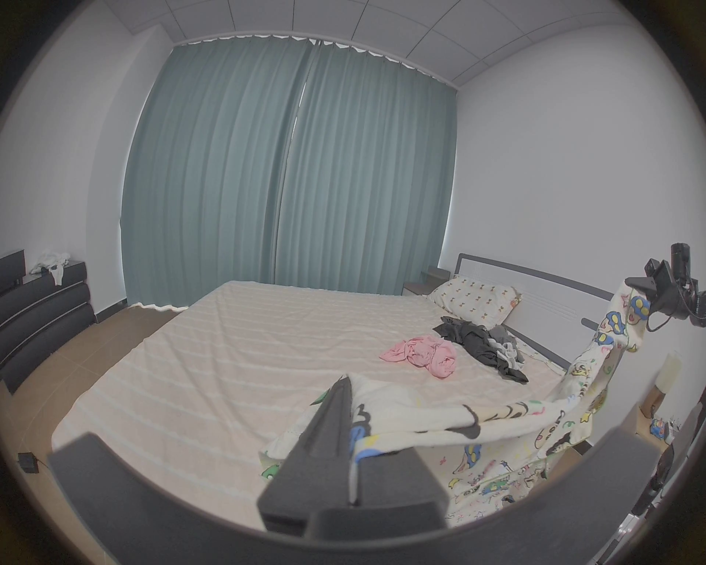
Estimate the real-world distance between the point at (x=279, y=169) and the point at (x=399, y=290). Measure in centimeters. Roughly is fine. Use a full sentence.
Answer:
The actual distance between the point at (x=279, y=169) and the point at (x=399, y=290) is close to 163 cm.
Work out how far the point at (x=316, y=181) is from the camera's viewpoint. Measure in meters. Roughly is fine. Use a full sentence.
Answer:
From where the picture was taken, the point at (x=316, y=181) is about 1.46 m away.
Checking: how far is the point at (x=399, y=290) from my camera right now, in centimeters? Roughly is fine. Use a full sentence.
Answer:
The camera is separated from the point at (x=399, y=290) by 202 cm.
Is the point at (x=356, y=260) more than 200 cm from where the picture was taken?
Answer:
no
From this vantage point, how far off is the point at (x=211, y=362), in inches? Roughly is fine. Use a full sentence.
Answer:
From where the picture was taken, the point at (x=211, y=362) is about 20 in away.
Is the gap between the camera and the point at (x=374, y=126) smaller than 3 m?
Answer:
yes
